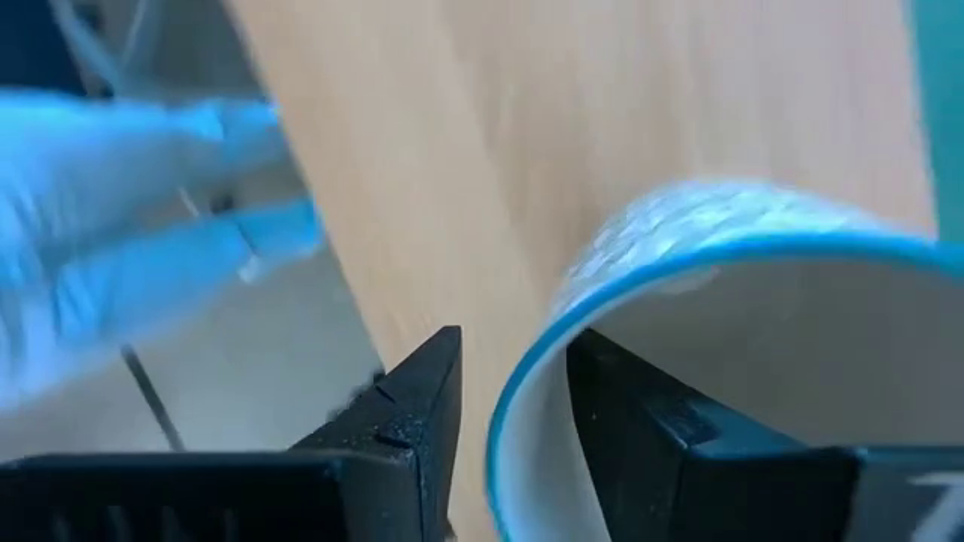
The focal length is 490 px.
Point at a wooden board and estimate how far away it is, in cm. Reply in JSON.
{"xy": [490, 115], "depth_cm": 16.7}
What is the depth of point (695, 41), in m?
0.150
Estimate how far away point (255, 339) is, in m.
1.624
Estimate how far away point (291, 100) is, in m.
0.185
